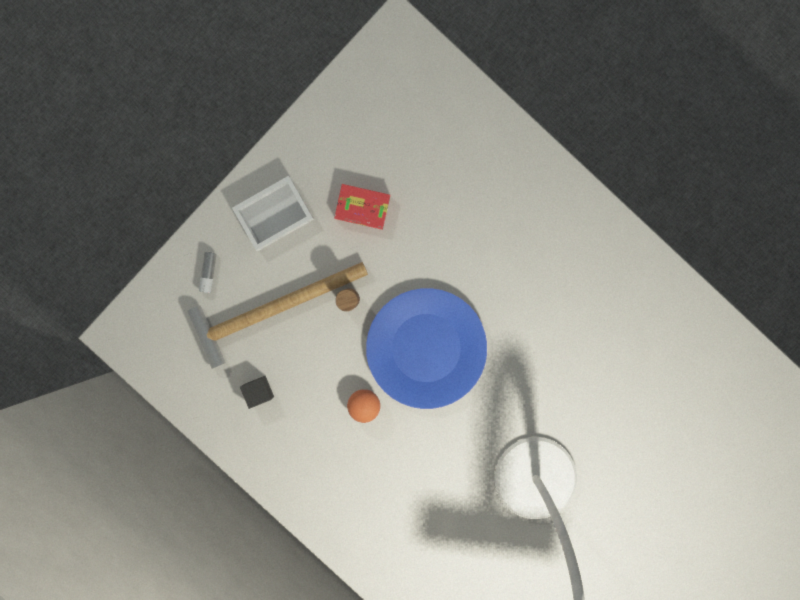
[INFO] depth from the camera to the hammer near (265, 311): 1.47 m
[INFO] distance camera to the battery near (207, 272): 1.48 m
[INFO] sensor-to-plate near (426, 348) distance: 1.50 m
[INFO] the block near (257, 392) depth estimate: 1.46 m
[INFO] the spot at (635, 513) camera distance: 1.51 m
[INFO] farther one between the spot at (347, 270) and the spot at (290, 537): the spot at (290, 537)
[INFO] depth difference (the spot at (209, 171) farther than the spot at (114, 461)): 0.55 m
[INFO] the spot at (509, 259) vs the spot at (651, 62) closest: the spot at (509, 259)
